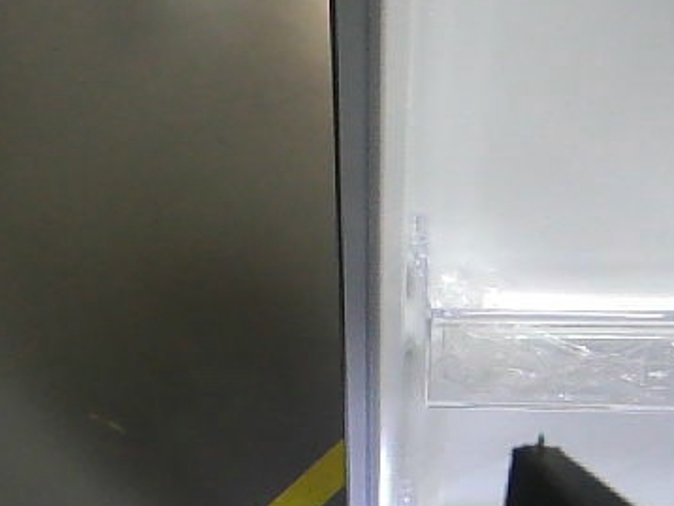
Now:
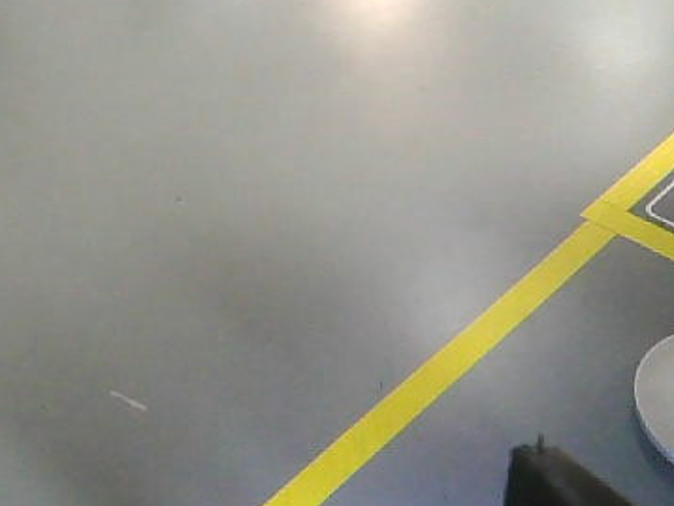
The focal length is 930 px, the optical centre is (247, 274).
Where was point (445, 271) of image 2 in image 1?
hidden
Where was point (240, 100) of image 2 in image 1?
[218, 121]
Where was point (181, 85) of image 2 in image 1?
[160, 106]
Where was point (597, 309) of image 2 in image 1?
hidden
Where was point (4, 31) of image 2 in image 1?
out of view
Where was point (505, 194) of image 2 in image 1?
hidden
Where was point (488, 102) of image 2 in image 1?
hidden
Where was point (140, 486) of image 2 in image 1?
out of view
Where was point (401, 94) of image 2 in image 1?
hidden
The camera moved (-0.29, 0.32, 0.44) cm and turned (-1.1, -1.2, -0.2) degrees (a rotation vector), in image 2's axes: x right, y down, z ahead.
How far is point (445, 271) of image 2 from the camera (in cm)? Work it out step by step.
Match in image 1: hidden, so can't triangulate
Depth by eye ~ 154.9 cm
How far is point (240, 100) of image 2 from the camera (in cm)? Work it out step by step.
Match in image 1: (218, 121)
Lens distortion: small
Without the rotation = (218, 121) rotated by (1.1, 1.2, 0.2) degrees = (238, 103)
Shift in y = 103 - 100 = 3 px, too small to triangulate
Depth by eye ~ 198.1 cm
